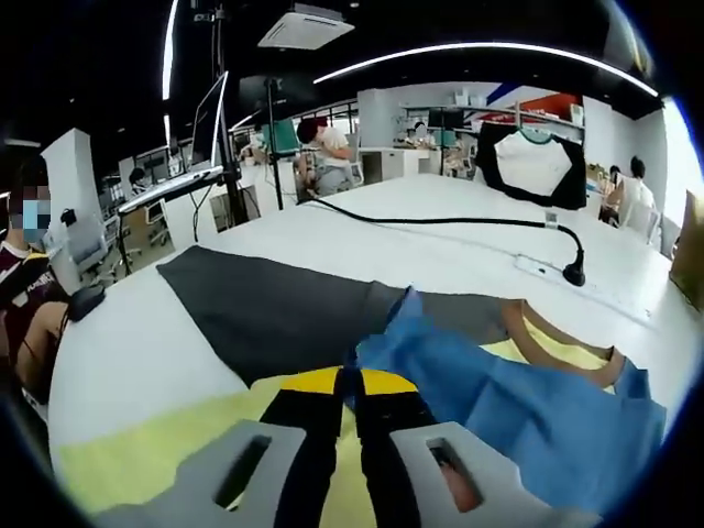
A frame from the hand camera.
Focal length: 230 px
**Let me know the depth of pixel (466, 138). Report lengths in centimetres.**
396.4cm

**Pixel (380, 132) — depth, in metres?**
5.459m

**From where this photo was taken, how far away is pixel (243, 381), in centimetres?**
13.3cm

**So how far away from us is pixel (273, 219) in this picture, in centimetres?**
43.7cm

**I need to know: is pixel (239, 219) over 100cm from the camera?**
nope

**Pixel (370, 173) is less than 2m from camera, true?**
nope

